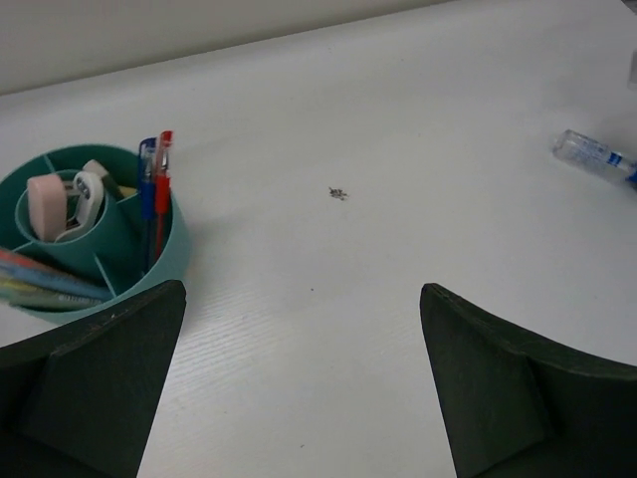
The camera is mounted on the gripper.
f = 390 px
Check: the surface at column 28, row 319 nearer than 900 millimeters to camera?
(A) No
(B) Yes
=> (B)
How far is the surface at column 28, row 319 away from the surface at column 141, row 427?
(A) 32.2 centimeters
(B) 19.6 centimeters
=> (A)
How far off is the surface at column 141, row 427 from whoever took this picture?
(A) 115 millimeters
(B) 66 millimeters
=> (A)
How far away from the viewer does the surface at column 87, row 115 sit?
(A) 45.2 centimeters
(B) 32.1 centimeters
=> (A)
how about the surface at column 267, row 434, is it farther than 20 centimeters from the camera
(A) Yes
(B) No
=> (A)
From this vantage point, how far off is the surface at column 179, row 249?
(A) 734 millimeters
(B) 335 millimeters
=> (B)
